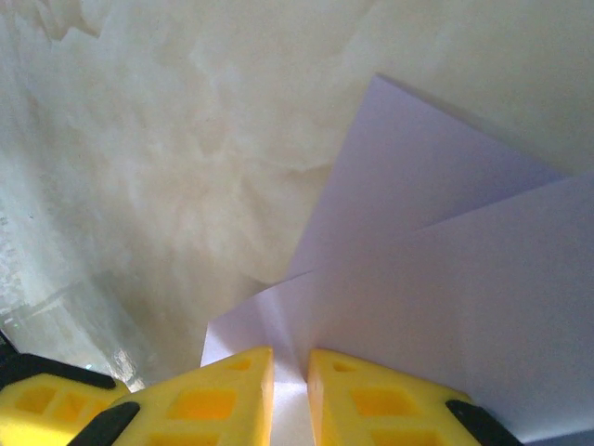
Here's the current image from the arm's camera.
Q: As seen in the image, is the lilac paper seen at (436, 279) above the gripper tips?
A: yes
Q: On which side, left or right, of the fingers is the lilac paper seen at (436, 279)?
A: right
